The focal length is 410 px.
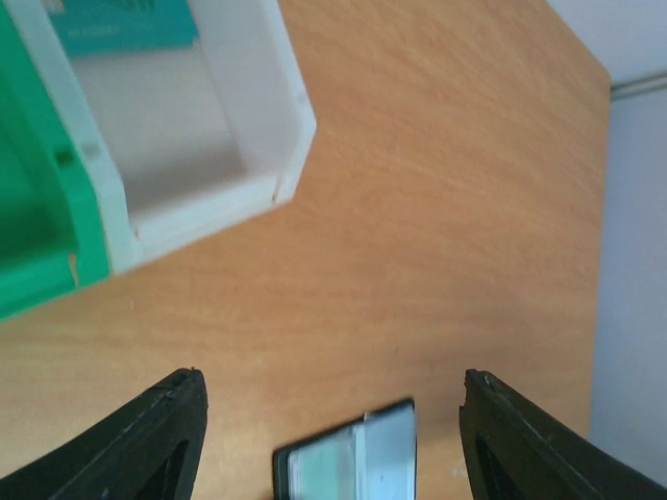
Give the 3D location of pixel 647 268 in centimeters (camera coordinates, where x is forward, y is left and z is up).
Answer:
(67.9, -53.4, -3.6)

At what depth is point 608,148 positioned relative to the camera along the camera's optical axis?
29.75 inches

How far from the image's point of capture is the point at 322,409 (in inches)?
13.04

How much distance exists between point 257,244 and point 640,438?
0.728 m

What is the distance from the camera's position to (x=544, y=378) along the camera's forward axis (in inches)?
22.54

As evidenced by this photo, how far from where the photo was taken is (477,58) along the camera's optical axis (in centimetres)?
47.1

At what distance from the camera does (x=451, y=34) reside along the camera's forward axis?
1.447 ft

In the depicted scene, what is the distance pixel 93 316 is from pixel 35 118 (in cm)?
12.1

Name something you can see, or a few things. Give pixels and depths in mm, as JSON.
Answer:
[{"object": "holder", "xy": [349, 464], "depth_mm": 338}]

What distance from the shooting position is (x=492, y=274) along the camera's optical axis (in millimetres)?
488

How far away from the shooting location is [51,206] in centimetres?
19.5

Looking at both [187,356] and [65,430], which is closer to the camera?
[65,430]

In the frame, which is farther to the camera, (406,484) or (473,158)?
(473,158)

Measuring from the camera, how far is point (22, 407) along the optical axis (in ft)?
0.691

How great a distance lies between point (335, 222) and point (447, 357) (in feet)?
0.678

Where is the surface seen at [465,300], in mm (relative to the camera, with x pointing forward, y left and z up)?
(453, -150, -60)

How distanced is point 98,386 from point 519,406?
23.7 centimetres

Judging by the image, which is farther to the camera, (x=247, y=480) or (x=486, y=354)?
(x=486, y=354)
